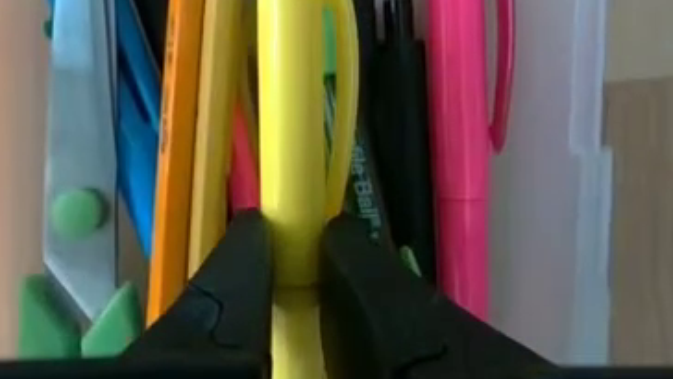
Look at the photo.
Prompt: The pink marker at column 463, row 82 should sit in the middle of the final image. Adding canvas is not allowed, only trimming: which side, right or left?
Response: left

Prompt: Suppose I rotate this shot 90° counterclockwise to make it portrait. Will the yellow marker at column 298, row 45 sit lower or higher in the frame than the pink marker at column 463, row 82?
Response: lower

